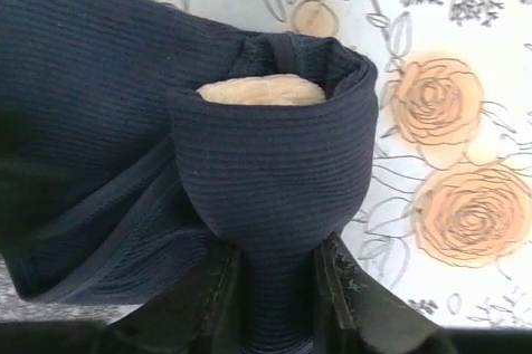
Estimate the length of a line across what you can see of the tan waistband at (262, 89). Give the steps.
Real span ≈ 3.2 cm
Edge pixels: (198, 89), (322, 89)
Span in the image = 322 − 198 = 124 px
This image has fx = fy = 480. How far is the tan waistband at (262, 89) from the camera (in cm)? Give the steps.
Distance = focal length × real span ÷ span in the image = 480 × 3.2 ÷ 124 = 12.4 cm
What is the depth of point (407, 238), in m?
0.16
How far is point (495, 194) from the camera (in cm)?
15.2
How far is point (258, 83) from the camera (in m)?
0.12
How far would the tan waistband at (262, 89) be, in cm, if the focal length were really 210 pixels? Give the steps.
Distance = focal length × real span ÷ span in the image = 210 × 3.2 ÷ 124 = 5.4 cm
